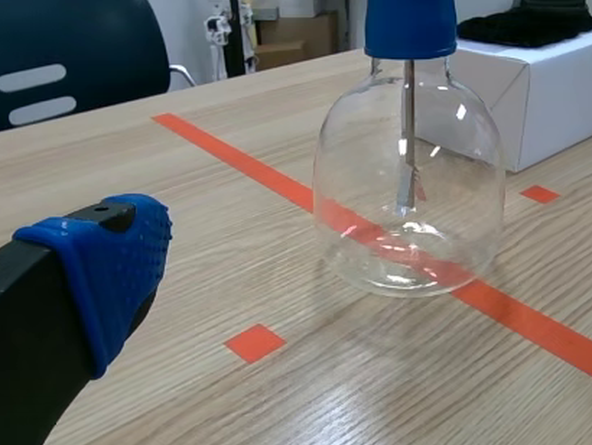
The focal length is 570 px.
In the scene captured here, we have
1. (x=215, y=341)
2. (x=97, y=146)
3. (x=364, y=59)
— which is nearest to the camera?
(x=215, y=341)

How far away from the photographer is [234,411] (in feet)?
0.745

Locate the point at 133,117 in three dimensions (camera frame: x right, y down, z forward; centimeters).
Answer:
(-15.3, -9.9, 55.1)

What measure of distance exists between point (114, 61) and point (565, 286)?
78.9cm

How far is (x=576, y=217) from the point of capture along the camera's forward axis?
13.13 inches

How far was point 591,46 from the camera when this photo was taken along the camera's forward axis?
38.7 centimetres

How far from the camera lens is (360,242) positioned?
0.834 feet

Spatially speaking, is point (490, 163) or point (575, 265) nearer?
point (490, 163)

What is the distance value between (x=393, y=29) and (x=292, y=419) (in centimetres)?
16.4

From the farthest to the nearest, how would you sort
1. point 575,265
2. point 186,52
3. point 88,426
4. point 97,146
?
point 186,52, point 97,146, point 575,265, point 88,426

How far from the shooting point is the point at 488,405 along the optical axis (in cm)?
21.7

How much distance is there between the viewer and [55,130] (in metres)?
0.531

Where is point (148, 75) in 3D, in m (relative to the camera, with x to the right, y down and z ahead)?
(-0.238, -0.237, 0.939)

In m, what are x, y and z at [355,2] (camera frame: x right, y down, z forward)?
(0.257, -0.938, 2.405)

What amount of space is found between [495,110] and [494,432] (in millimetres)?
251

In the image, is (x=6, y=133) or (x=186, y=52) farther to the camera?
(x=186, y=52)

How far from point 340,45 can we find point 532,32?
244.5 centimetres

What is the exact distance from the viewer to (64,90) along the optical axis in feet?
2.778

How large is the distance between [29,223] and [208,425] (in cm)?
22.4

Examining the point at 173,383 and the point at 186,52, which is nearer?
the point at 173,383

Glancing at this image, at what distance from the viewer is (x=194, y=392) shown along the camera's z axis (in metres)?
0.238

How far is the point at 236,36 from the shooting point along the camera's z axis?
1990 millimetres

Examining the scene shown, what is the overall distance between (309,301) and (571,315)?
0.125 m
